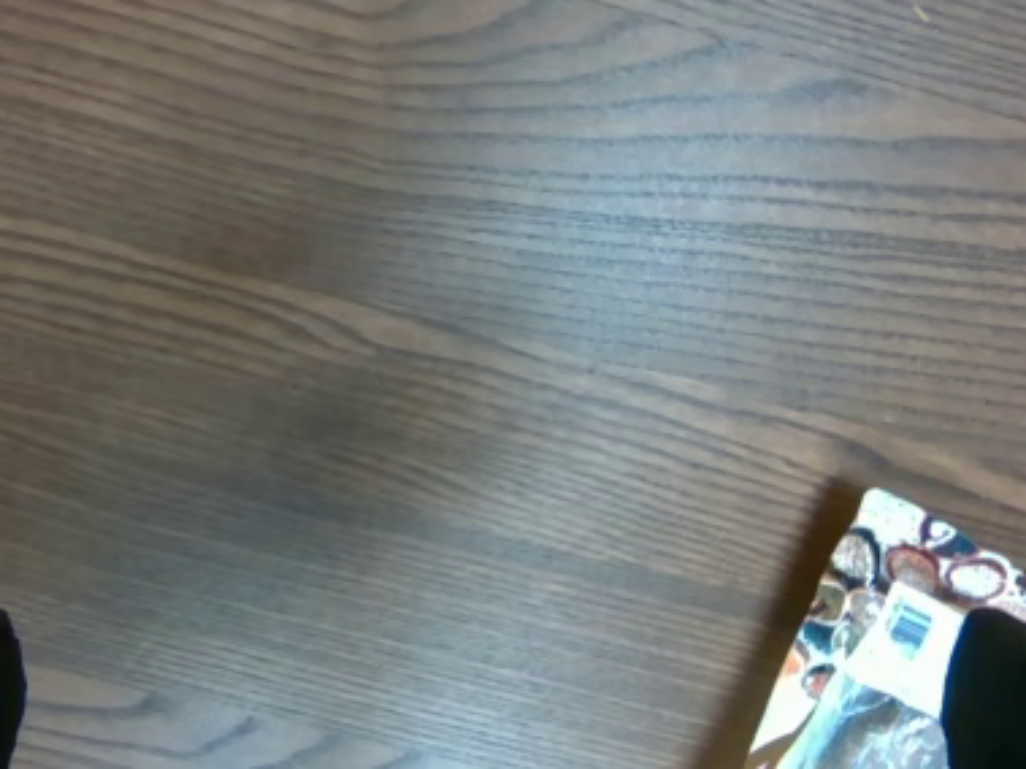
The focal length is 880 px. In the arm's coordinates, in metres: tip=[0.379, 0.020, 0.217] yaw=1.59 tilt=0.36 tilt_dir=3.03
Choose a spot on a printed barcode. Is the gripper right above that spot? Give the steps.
Printed barcode: pixel (908, 629)
Going straight down, the gripper lands at: (437, 382)
Error right in the picture: about 0.181 m
Error up in the picture: about -0.095 m
Picture right, in the arm's axes = (cos(yaw), sin(yaw)) = (cos(1.59), sin(1.59)) = (-0.019, 1.000)
Picture up, in the arm's axes = (-sin(yaw), cos(yaw)) = (-1.000, -0.019)
Move = error right * picture right + error up * picture up = 0.181 * (-0.019, 1.000) + (-0.095) * (-1.000, -0.019) = (0.092, 0.183) m
New position = tip + move = (0.379, 0.020) + (0.092, 0.183) = (0.471, 0.203) m
Length of the move = sqrt(0.092^2 + 0.183^2) = 0.205 m
Lined up (within 0.02 m)? 0.205 >= 0.02, so no
